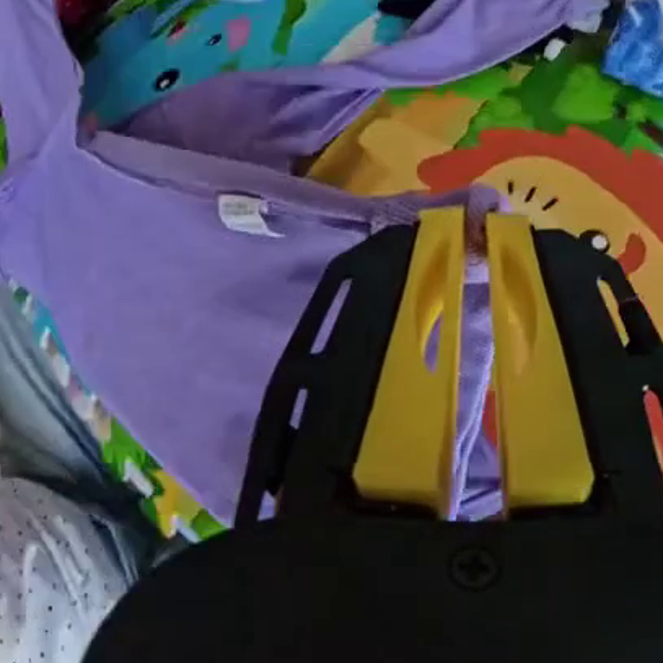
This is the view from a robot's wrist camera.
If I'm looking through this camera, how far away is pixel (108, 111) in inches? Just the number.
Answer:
28.8
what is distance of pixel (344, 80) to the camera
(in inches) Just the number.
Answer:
19.7
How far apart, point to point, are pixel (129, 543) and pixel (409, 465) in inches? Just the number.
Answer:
33.3
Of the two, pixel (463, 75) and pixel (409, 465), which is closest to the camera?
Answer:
pixel (409, 465)
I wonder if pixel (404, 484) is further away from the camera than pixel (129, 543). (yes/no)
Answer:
No.
